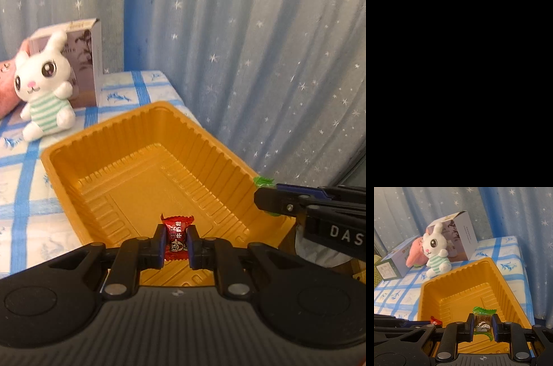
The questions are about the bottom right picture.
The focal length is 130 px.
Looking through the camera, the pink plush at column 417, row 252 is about 60.5 cm away.
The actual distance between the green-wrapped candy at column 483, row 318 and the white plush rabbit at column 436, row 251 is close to 37.9 cm.
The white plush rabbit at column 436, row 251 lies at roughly 46.7 cm from the camera.
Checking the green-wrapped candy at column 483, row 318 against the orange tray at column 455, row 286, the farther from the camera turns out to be the orange tray.
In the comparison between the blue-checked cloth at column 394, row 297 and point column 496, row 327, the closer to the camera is point column 496, row 327.
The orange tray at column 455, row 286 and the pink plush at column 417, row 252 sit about 32.6 cm from each other.
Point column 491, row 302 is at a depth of 32.5 cm.
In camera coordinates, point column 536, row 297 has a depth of 76.6 cm.
